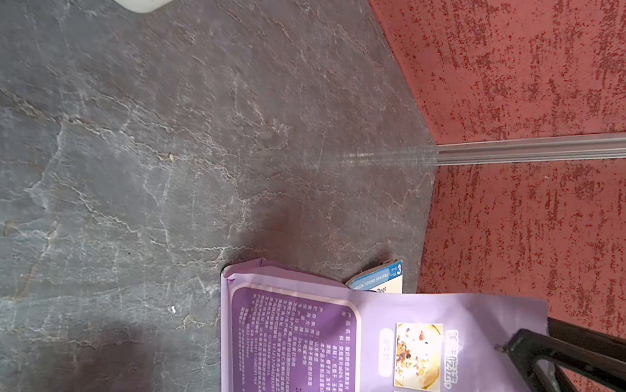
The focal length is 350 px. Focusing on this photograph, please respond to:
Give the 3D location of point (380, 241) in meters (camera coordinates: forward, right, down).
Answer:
(0.555, 0.104, 0.069)

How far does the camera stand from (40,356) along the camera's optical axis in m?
0.178

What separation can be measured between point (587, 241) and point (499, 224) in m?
0.142

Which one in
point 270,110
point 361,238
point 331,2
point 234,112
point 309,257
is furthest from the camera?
point 361,238

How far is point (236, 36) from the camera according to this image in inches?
11.84

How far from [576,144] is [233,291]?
2.373 feet

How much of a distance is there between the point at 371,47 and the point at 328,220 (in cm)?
24.1

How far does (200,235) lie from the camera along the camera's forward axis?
268 mm

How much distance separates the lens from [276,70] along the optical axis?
0.343m

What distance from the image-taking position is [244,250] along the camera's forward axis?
1.008 ft

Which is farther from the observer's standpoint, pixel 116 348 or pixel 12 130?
pixel 116 348

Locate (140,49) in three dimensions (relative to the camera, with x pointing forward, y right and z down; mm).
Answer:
(229, -112, -88)

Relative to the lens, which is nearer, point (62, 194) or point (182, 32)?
point (62, 194)

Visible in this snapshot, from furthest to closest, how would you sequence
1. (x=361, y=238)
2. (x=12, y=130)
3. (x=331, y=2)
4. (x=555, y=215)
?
(x=555, y=215) → (x=361, y=238) → (x=331, y=2) → (x=12, y=130)

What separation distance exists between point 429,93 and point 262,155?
463 millimetres

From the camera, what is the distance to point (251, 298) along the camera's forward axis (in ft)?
0.871

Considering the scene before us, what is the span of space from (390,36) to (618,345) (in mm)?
506

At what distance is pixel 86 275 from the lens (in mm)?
199

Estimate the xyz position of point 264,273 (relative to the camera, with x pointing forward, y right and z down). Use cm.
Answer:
(28.2, -4.0, 6.0)

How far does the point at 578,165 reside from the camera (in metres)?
0.710

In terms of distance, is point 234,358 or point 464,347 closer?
point 464,347

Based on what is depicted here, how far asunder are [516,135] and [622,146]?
0.541 feet

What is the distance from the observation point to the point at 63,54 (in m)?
0.192
